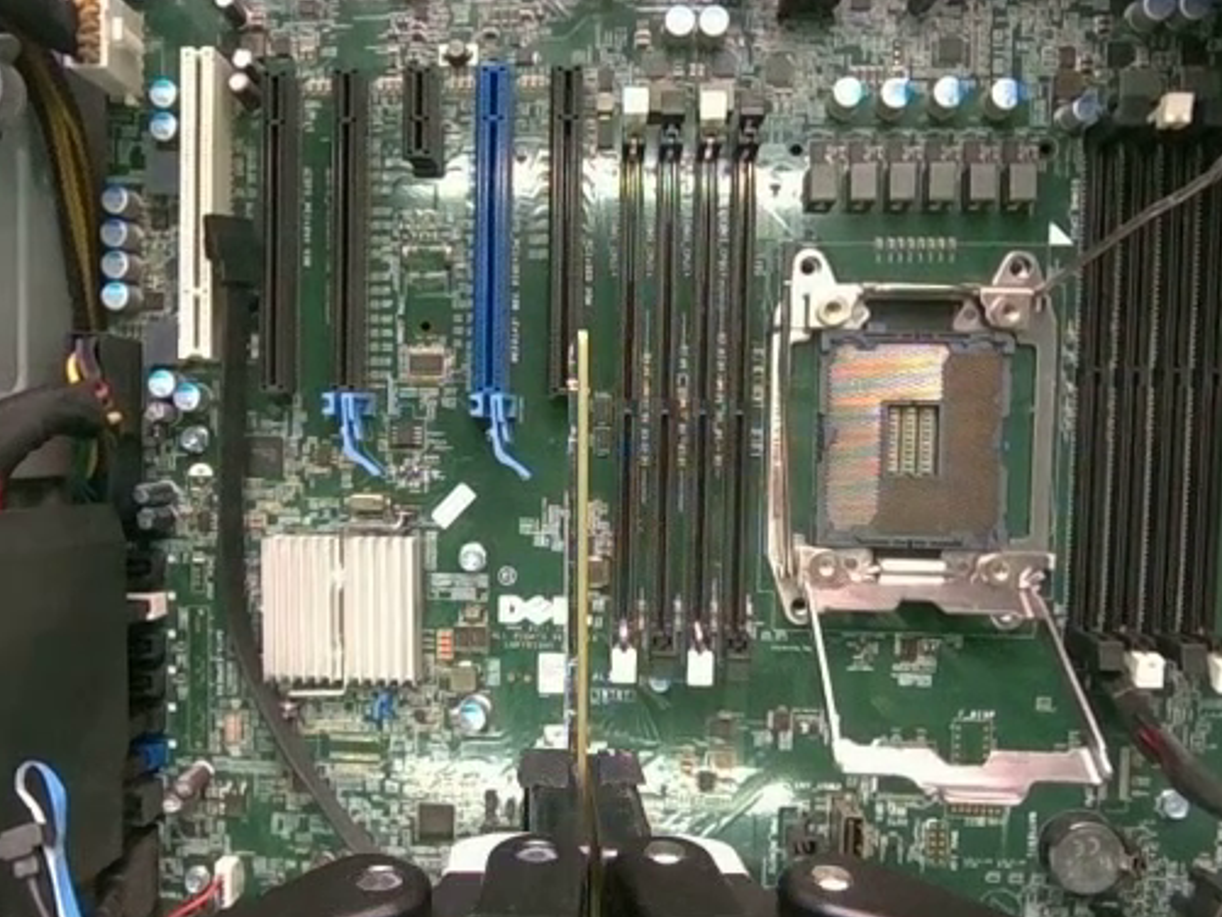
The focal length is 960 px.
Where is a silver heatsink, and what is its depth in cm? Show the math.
Location: (340, 596)
Edge pixels: (264, 610), (420, 610)
Size in the image = 420 − 264 = 156 px
Real size ≈ 4.5 cm
Distance from the camera = focal length × real size ÷ size in the image = 960 × 4.5 ÷ 156 = 27.7 cm
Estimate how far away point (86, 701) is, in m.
0.240
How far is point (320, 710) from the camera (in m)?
0.281
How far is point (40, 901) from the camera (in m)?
0.188
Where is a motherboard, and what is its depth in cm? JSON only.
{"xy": [703, 428], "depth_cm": 26.6}
